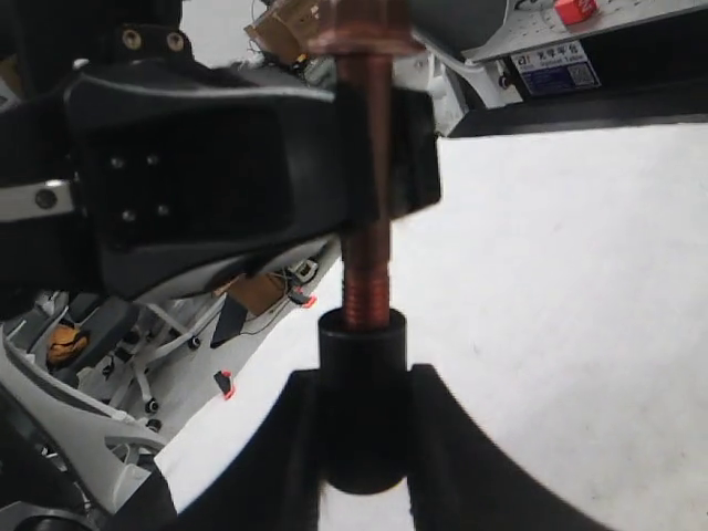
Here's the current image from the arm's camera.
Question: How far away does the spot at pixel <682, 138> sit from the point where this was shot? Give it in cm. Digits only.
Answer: 52.5

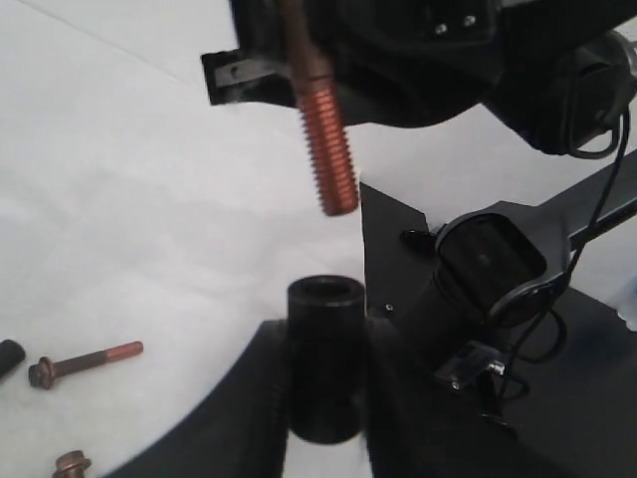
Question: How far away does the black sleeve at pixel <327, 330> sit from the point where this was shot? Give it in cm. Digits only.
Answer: 10.0

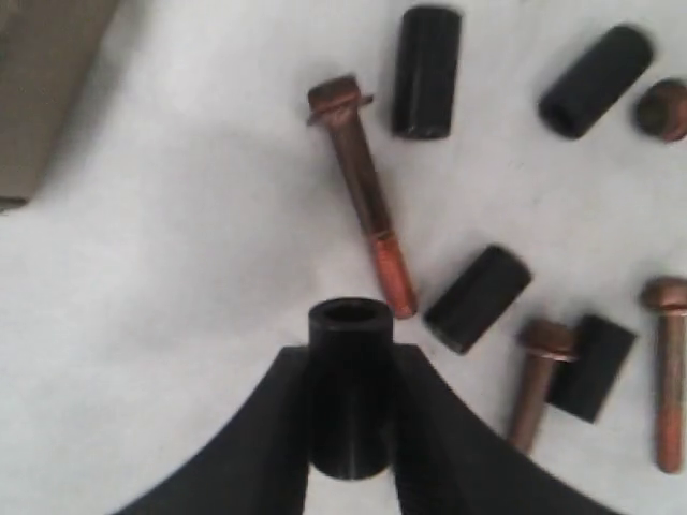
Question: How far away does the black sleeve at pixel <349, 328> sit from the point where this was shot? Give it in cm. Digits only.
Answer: 10.1

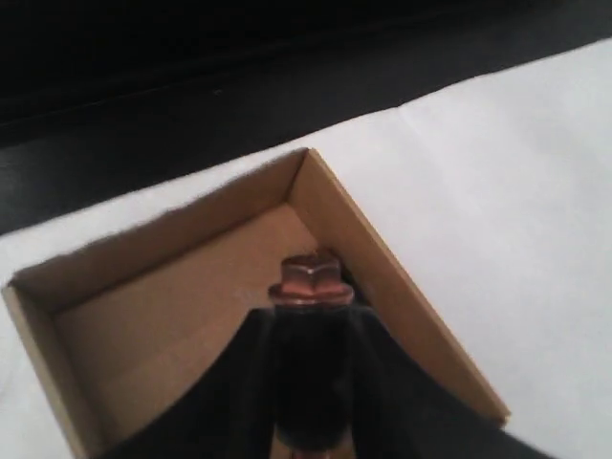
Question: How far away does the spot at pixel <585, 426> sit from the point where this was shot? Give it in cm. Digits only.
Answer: 31.5

